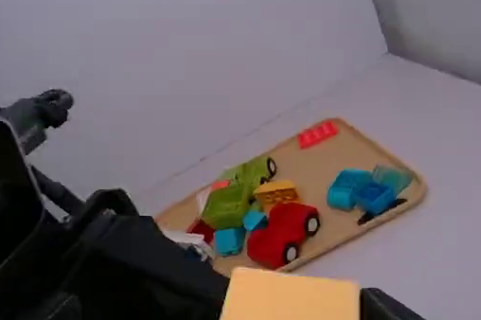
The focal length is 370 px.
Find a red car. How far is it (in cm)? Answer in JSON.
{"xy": [273, 246], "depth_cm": 43.7}
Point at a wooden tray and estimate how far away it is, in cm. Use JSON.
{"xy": [314, 166], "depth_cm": 56.6}
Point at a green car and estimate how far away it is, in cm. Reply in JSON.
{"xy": [228, 203], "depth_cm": 54.1}
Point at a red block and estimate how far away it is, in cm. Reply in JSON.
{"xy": [199, 226], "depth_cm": 55.3}
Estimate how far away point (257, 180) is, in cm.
56.4
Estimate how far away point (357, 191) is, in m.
0.440
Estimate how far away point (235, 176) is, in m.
0.615
